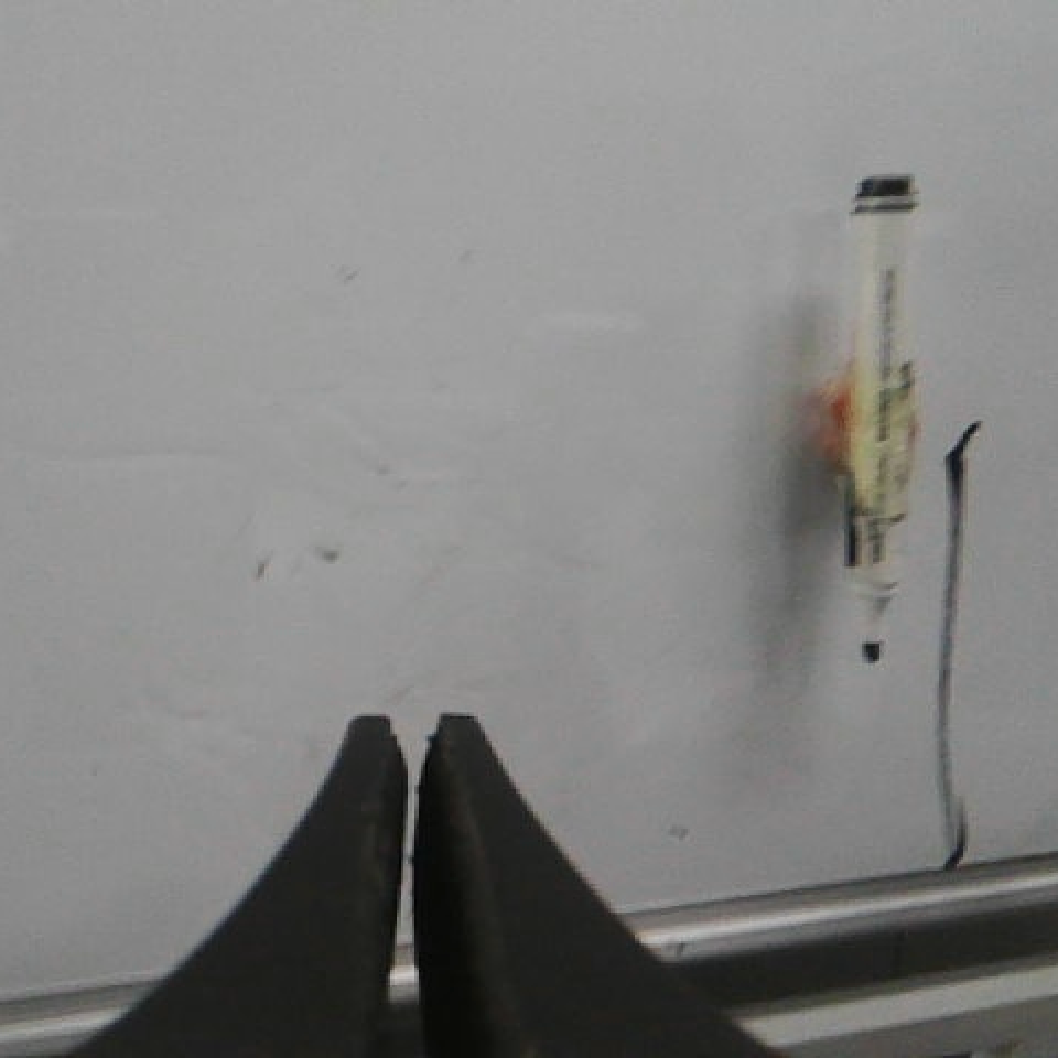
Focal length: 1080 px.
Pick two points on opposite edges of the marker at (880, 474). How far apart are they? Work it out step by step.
Physical size ≈ 14.2 cm
Edge pixels: (880, 177), (880, 655)
Size in the image = 655 - 177 = 478 px
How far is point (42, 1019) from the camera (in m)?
0.288
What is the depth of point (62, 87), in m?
0.244
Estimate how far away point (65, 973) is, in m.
0.288
